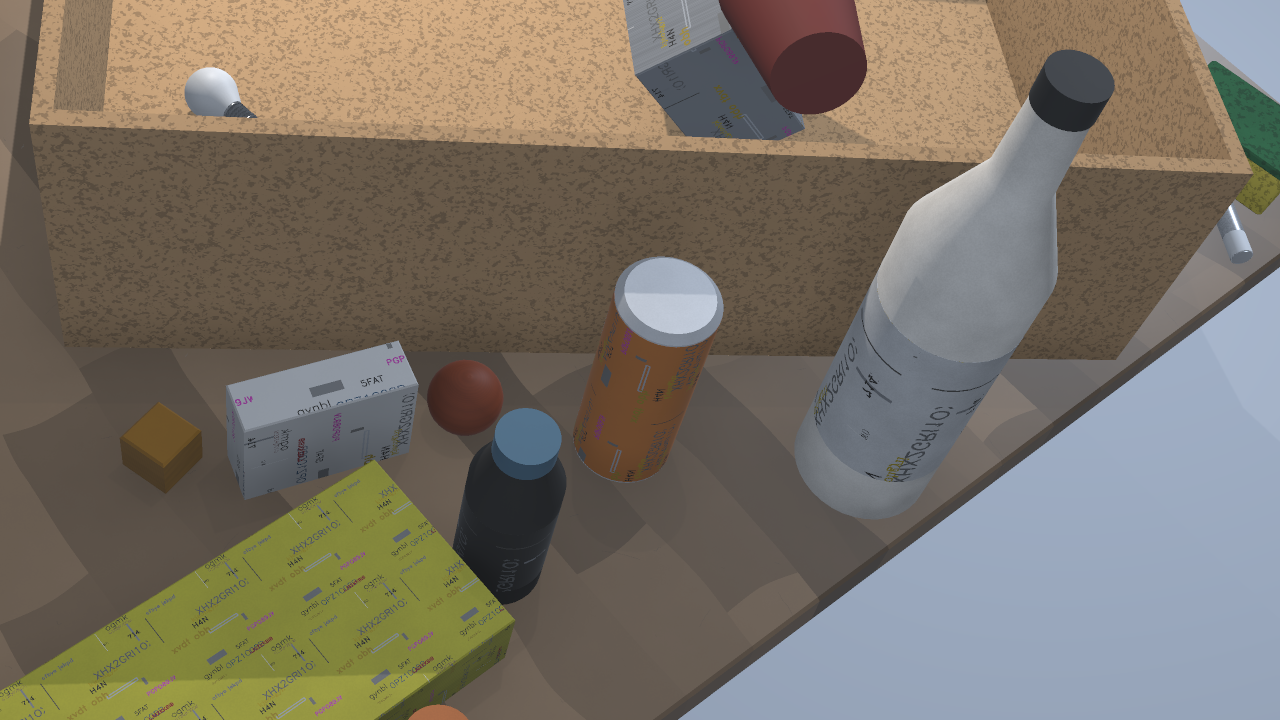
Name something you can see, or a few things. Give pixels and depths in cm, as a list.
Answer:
- battery [1234, 236]: 105.1 cm
- ball [465, 397]: 84.1 cm

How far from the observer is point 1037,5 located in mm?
1074

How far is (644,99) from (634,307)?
0.298 meters

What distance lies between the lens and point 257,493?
2.705 feet

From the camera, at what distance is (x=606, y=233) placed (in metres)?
0.830

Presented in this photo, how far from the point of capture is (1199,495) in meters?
2.086

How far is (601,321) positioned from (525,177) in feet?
0.425

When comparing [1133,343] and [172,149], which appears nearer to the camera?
[172,149]

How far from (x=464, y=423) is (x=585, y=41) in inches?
12.59

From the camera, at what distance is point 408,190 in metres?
0.785

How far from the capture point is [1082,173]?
2.741ft

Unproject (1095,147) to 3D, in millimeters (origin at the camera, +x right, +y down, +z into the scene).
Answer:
(276, -129, 997)

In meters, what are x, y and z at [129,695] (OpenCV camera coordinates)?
(-0.221, 0.145, 0.713)

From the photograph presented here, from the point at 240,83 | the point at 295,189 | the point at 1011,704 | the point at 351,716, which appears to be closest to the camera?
the point at 351,716

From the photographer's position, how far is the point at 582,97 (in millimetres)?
1025

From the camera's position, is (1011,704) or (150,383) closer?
(150,383)

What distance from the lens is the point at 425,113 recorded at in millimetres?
992

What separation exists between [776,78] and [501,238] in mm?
163
